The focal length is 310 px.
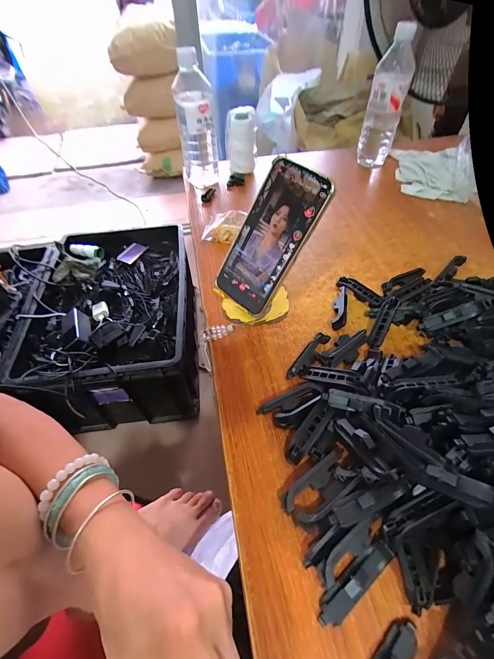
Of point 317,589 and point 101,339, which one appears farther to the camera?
point 101,339

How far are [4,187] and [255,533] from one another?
260.5cm

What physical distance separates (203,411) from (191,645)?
2.673 feet

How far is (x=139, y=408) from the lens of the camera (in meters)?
0.92

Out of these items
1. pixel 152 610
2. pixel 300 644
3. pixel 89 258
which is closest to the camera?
pixel 152 610

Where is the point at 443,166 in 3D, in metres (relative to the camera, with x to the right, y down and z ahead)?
(0.401, -0.332, 0.628)

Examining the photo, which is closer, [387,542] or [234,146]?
[387,542]

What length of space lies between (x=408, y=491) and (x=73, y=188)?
2.30m

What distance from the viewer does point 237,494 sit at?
0.28 m

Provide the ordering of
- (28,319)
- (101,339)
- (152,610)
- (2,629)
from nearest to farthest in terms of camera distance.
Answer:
(152,610) → (2,629) → (101,339) → (28,319)

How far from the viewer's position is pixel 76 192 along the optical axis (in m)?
1.90

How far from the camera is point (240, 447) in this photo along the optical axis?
1.005ft

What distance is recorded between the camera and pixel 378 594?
0.23 metres

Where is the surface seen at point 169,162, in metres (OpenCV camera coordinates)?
(-0.449, -0.963, 1.773)

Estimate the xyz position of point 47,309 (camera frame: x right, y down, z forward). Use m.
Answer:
(-0.555, -0.054, 0.852)

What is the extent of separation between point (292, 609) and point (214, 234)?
18.76 inches

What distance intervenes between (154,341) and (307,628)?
673mm

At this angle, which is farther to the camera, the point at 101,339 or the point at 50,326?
the point at 50,326

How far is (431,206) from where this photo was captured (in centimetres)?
58.8

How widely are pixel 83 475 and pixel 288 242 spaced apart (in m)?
0.29

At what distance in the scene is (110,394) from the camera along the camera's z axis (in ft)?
2.61

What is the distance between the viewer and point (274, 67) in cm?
132.5

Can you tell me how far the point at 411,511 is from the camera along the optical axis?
0.777 ft
